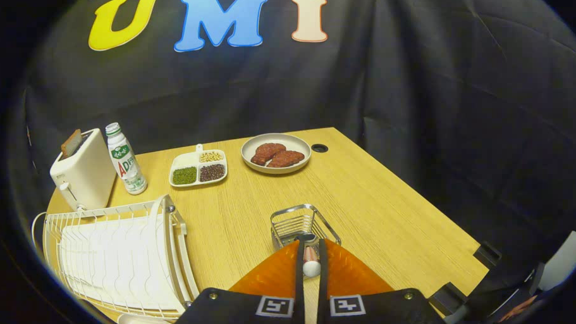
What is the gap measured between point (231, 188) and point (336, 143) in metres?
0.388

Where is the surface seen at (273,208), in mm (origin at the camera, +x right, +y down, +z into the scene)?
(-32, 111, 423)

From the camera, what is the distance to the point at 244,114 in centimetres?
81.9

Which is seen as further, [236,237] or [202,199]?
[202,199]

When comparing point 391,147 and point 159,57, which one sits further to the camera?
point 391,147

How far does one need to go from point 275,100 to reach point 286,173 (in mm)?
459

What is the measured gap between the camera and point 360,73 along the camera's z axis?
92.0 centimetres

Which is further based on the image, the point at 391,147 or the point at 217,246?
the point at 391,147

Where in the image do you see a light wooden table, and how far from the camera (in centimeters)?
[386, 205], 41.0 centimeters

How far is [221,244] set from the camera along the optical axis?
33.7 cm

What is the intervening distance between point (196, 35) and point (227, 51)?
0.153 m

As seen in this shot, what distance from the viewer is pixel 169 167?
529 mm

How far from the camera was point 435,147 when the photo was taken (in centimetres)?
70.9

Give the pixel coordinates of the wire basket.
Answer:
[304, 223]

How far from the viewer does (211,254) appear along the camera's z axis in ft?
1.032

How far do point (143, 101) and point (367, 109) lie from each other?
1.019 metres

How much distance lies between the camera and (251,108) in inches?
32.36

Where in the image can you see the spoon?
[311, 268]

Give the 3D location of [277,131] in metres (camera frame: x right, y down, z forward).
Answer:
(-0.050, -0.157, 0.922)

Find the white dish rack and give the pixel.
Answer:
[116,257]

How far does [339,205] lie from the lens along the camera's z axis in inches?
16.68
